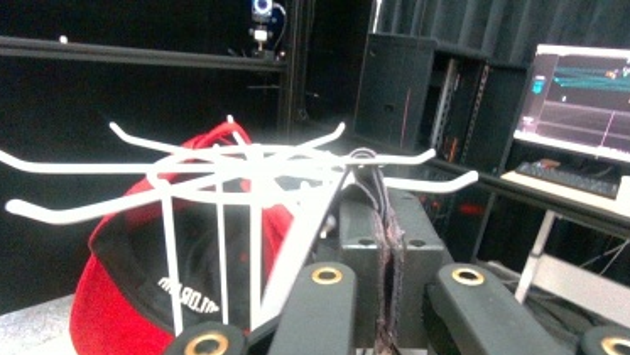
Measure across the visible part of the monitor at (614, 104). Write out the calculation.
Real size ≈ 35.3 cm
Edges: (604, 157), (626, 49)
Size in pixels = √((626 - 604)² + (157 - 49)²) = 110 px
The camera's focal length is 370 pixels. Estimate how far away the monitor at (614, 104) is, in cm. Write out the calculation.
Depth = focal length × real size / size in pixels = 370 × 35.3 / 110 = 118.7 cm
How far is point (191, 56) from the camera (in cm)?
119.5
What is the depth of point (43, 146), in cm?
110.8
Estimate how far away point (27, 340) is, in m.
1.23
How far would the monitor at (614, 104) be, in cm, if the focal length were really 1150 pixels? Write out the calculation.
Depth = focal length × real size / size in pixels = 1150 × 35.3 / 110 = 369.0 cm
